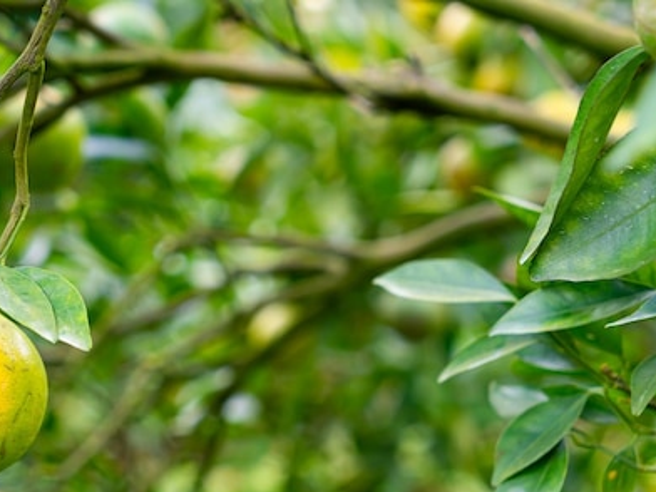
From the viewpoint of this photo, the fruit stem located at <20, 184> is 0.60 metres away.
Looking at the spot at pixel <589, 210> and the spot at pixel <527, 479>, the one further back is the spot at pixel <527, 479>.
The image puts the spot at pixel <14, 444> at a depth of 0.62 metres.
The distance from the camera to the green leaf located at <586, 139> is 0.56 metres.
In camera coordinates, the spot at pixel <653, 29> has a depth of 0.54 metres.
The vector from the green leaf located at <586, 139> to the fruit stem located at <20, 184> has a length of 0.19 metres.
